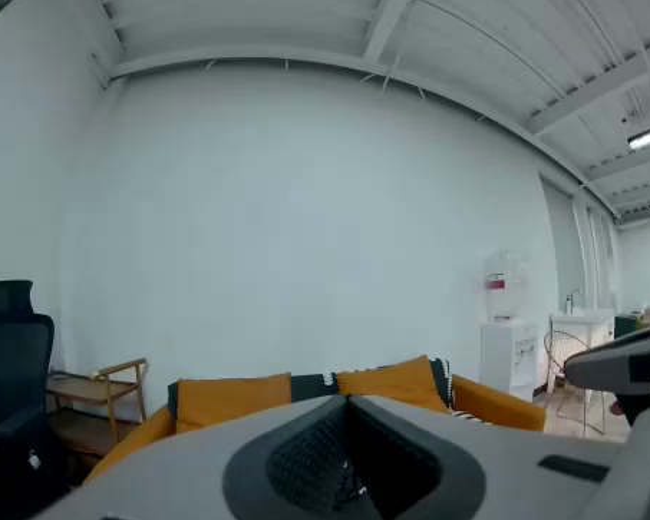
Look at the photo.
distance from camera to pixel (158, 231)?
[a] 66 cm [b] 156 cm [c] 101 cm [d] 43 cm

c

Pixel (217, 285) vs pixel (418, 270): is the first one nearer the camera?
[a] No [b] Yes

b

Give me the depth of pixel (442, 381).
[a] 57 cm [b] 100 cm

b

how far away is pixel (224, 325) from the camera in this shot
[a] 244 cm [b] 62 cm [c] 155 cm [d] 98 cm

d

